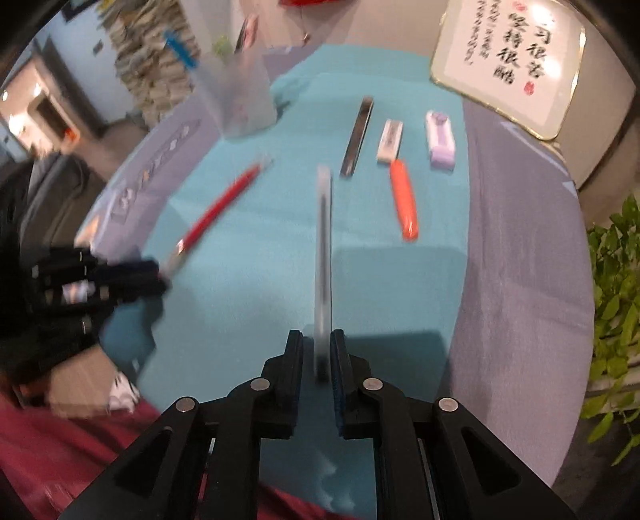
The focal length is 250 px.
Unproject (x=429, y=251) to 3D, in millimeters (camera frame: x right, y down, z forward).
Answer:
(71, -14, 147)

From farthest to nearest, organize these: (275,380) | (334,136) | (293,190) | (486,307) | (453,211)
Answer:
(334,136)
(293,190)
(453,211)
(486,307)
(275,380)

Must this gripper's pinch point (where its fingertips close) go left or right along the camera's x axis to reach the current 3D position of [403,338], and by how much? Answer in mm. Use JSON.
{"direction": "right", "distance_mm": 47}

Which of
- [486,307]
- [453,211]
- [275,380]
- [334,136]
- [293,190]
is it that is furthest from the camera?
[334,136]

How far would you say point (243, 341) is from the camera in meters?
0.140

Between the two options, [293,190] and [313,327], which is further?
[293,190]

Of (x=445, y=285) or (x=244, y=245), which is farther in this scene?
(x=244, y=245)

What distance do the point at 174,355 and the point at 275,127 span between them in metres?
0.227

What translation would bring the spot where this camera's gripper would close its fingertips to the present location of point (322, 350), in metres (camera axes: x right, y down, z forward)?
(0.001, 0.006, 0.001)

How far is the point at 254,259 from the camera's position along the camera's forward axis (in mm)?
161

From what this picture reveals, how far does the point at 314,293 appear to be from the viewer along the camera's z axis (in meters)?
0.147

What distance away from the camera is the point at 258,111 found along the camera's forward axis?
197 millimetres

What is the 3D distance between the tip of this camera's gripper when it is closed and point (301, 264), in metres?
0.051

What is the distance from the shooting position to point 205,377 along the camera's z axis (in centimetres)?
13.4

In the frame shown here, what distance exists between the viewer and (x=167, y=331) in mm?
149

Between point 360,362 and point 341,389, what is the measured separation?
0.058 ft

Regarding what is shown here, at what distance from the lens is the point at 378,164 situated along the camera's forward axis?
18.1 centimetres

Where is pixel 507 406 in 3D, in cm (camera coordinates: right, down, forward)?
(11.6, 8.1, 10.1)

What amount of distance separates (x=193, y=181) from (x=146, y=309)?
4.94 inches

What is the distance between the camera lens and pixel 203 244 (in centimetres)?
17.2

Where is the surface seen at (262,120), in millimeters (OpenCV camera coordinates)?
(-56, -153, 209)

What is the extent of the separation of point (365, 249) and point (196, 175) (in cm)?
17.7

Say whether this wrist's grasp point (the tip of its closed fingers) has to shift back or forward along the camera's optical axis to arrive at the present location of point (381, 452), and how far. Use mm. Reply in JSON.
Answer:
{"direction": "back", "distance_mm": 80}

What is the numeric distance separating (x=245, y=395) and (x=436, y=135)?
224 mm

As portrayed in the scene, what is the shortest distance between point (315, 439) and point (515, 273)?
0.167m

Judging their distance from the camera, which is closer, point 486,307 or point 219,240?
point 486,307

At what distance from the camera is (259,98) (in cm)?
18.7
